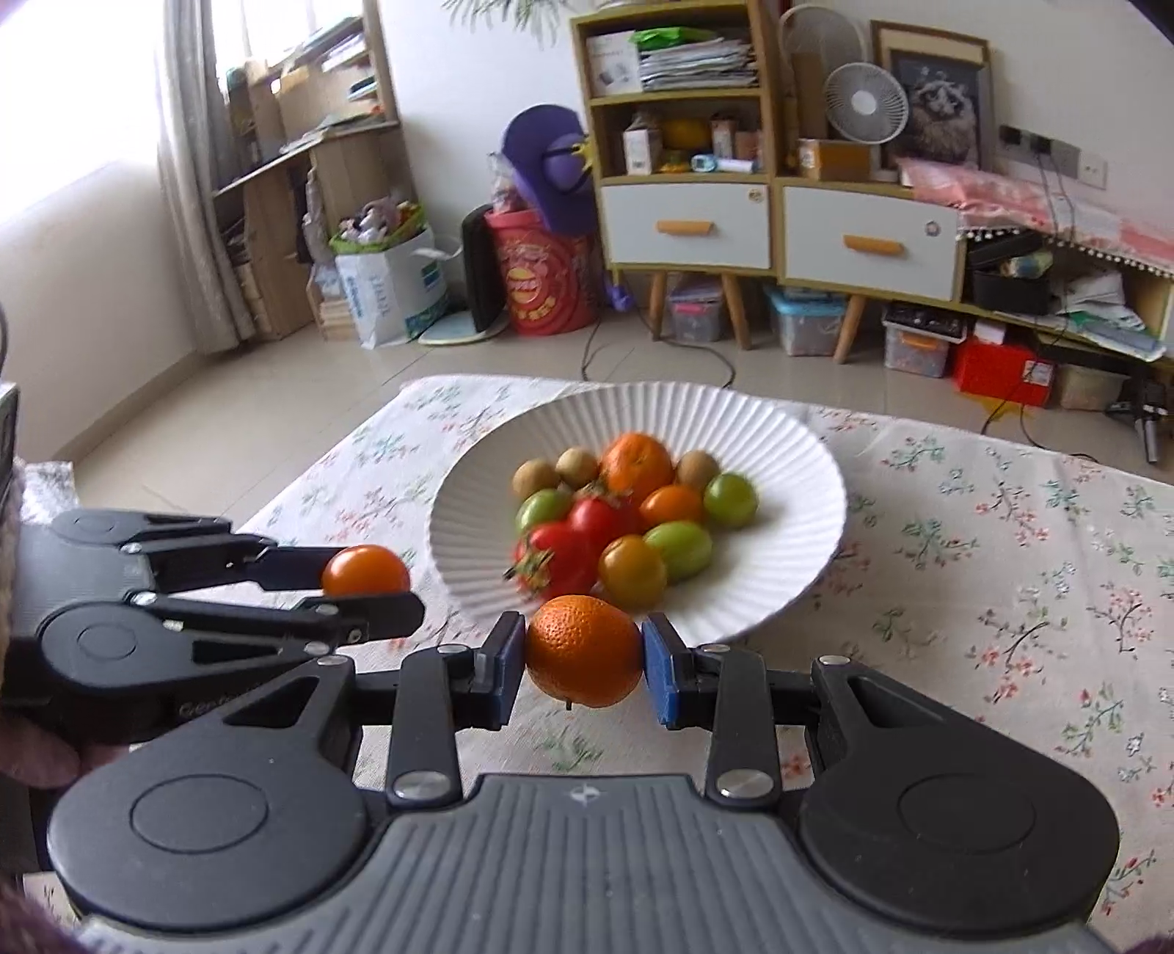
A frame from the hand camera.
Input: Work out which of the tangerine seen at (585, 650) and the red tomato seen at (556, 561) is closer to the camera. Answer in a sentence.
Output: From the camera's viewpoint, the closer of the tangerine seen at (585, 650) and the red tomato seen at (556, 561) is the tangerine.
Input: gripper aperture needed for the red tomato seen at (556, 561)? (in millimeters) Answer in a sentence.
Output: A gripper closing on the red tomato seen at (556, 561) needs an opening of about 37mm.
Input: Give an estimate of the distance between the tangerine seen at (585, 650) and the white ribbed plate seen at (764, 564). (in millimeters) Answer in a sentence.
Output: The segment joining the tangerine seen at (585, 650) and the white ribbed plate seen at (764, 564) has a length of 136mm.
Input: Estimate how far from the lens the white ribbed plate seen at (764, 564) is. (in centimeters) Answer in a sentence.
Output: The camera is separated from the white ribbed plate seen at (764, 564) by 23.5cm.
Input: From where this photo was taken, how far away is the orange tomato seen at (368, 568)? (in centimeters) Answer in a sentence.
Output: Measured from the camera, the orange tomato seen at (368, 568) is 19.7cm away.
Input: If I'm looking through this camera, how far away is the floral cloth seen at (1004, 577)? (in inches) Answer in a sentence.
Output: The floral cloth seen at (1004, 577) is at a depth of 9.1in.
